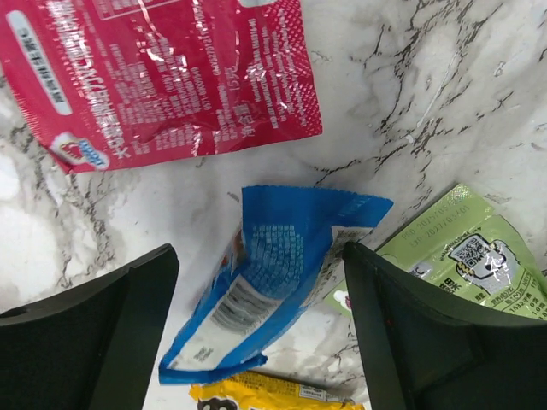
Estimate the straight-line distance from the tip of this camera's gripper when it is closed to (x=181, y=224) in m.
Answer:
0.039

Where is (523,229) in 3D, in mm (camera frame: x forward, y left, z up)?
(135, -101, -8)

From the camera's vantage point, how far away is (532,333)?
4.3cm

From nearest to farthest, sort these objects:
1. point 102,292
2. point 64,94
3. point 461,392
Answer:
1. point 461,392
2. point 102,292
3. point 64,94

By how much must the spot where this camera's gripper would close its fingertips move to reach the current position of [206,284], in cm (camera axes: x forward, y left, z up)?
(3.0, 3.0, -2.2)

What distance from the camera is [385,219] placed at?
0.458 ft

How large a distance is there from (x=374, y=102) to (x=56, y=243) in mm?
169

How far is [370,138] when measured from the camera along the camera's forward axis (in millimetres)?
120

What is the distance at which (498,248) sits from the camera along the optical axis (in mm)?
132

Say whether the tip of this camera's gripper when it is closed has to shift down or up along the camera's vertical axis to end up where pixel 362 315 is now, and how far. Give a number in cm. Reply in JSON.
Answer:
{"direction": "down", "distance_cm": 2.0}

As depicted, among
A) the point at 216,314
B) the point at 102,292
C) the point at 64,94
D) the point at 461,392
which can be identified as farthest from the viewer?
the point at 216,314

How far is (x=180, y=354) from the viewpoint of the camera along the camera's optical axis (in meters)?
0.142

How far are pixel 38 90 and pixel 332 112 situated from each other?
10.1 cm

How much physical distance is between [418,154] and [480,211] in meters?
0.034

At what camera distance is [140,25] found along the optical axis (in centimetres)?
9.6

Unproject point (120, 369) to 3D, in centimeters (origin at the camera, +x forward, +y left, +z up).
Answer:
(9.2, 4.3, -4.4)

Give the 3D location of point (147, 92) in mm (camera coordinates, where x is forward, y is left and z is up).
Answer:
(105, 41, 37)

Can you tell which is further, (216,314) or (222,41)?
(216,314)

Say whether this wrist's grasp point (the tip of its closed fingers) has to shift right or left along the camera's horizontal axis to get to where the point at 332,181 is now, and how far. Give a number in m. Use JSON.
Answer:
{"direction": "right", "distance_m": 0.029}

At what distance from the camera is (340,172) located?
12.9cm

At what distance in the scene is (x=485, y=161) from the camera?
0.392 feet

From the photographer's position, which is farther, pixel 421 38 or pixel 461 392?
pixel 421 38

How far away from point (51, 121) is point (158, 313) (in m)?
0.079

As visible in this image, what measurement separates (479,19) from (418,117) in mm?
31

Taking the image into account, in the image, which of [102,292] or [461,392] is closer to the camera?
[461,392]

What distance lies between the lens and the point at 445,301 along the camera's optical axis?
3.21 inches

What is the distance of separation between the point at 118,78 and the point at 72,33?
0.017 metres
